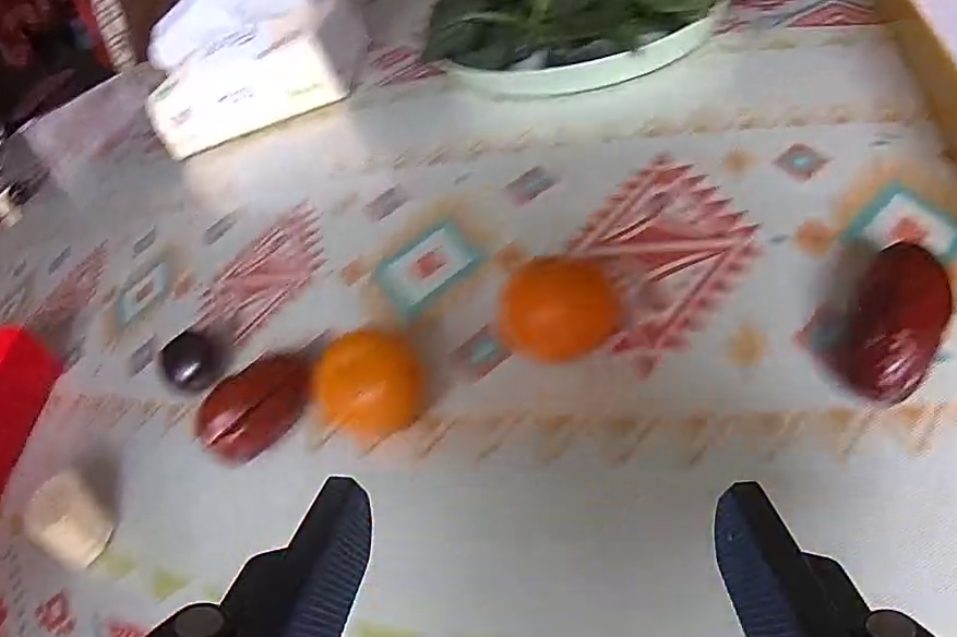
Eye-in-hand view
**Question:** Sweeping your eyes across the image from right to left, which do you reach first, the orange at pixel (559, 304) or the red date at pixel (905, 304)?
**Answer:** the red date

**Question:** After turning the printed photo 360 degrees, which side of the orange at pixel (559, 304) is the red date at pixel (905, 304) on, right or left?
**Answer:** right

